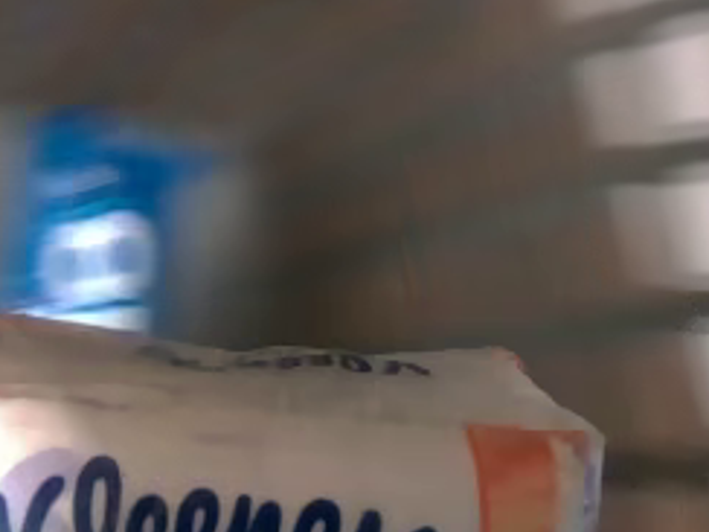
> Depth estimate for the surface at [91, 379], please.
The range from the camera to the surface at [91, 379] is 65 millimetres.
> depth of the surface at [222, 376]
The distance from the camera to the surface at [222, 376] is 69 millimetres.
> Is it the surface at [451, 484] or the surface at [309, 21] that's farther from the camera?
Out of the surface at [451, 484] and the surface at [309, 21], the one further from the camera is the surface at [309, 21].
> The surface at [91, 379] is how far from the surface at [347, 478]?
The real-world distance between the surface at [347, 478] and the surface at [91, 379] is approximately 19 millimetres.
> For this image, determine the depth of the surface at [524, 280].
Measured from the camera, the surface at [524, 280] is 267 millimetres away.
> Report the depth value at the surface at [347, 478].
The range from the camera to the surface at [347, 478] is 64 millimetres.
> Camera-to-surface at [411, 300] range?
Looking through the camera, the surface at [411, 300] is about 299 millimetres away.
